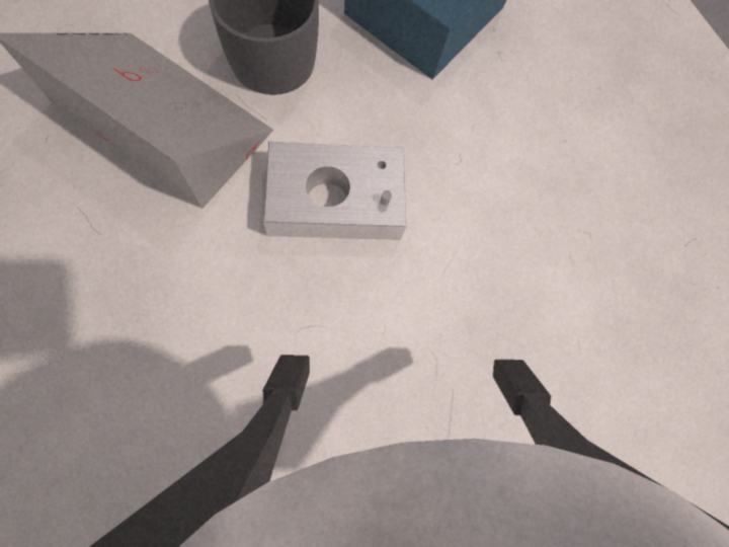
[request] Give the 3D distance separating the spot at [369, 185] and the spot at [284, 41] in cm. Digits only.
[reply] 7
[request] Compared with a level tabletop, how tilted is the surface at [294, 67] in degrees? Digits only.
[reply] 87
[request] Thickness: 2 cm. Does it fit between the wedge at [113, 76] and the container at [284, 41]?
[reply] no
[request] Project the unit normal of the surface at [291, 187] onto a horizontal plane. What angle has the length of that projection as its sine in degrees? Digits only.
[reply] 0
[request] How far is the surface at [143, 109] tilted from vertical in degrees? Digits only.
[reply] 51
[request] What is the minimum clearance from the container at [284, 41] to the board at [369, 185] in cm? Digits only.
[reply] 3
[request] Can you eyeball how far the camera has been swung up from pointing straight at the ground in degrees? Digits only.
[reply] 17
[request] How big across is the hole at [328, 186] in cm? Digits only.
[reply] 2
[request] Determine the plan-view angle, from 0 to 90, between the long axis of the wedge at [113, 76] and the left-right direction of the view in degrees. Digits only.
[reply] 35
